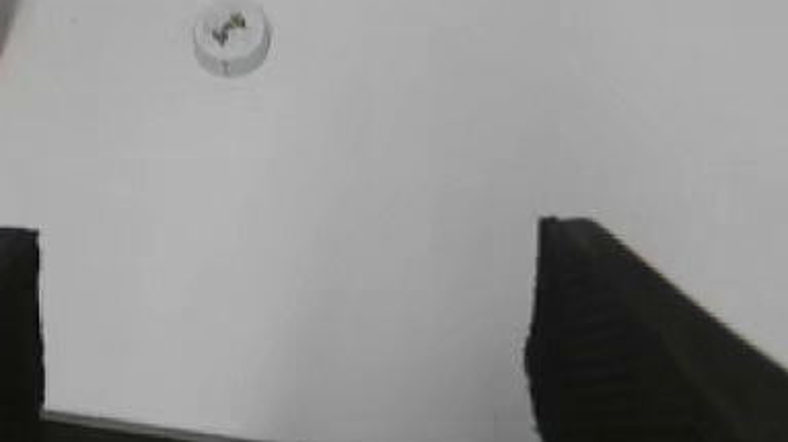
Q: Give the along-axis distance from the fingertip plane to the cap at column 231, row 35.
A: 26.9 cm
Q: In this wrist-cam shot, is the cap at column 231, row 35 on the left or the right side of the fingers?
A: Left
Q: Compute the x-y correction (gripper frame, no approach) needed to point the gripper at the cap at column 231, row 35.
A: 1.9 cm left; 7.2 cm down
